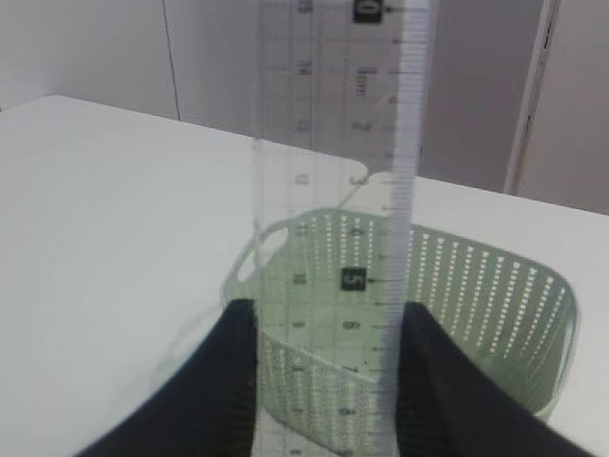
real distance the spot at (x=168, y=86) to the spot at (x=389, y=169): 1.264 metres
the spot at (x=134, y=170) / the spot at (x=394, y=407) distance: 0.660 metres
depth to the spot at (x=314, y=258): 0.109 metres
estimated depth of the spot at (x=134, y=170): 0.709 metres
the spot at (x=394, y=407)/the spot at (x=513, y=73) closer to camera: the spot at (x=394, y=407)
deeper object, the spot at (x=168, y=86) vs the spot at (x=550, y=320): the spot at (x=168, y=86)
the spot at (x=314, y=258) / the spot at (x=513, y=73) distance: 1.460 metres
